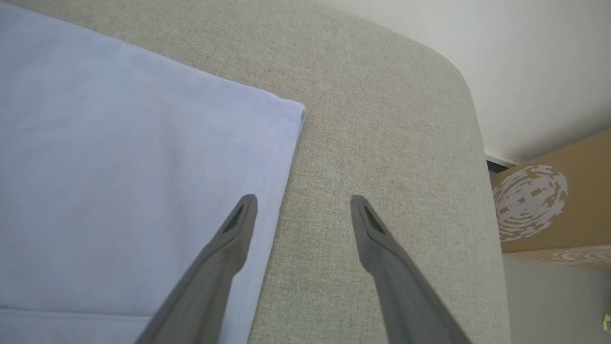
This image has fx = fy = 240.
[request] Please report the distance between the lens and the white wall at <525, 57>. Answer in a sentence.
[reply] The range from the camera to the white wall at <525, 57> is 437 mm.
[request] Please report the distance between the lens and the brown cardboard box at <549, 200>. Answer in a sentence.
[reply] The range from the camera to the brown cardboard box at <549, 200> is 563 mm.
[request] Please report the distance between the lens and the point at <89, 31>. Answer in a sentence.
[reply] The range from the camera to the point at <89, 31> is 182 mm.
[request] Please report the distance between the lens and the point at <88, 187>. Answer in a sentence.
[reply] The range from the camera to the point at <88, 187> is 144 mm.
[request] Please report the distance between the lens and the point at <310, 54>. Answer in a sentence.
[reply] The range from the camera to the point at <310, 54> is 242 mm.
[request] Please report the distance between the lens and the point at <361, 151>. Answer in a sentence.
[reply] The range from the camera to the point at <361, 151> is 213 mm.
